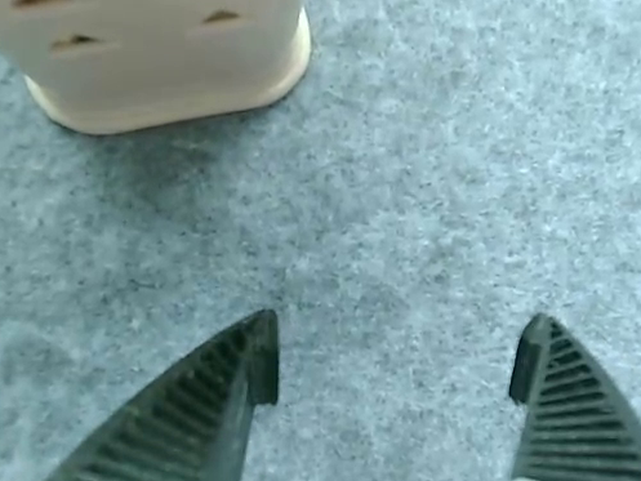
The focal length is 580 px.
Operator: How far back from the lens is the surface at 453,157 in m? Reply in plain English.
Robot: The estimated depth of the surface at 453,157 from the camera is 0.157 meters.
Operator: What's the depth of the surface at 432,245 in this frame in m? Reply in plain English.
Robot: Measured from the camera, the surface at 432,245 is 0.155 meters away.
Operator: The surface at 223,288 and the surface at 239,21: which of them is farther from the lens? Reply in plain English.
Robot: As for the surface at 223,288 and the surface at 239,21, the farther away is the surface at 223,288.
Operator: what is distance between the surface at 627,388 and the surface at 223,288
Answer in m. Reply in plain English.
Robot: The vector from the surface at 627,388 to the surface at 223,288 has a length of 0.111 meters.
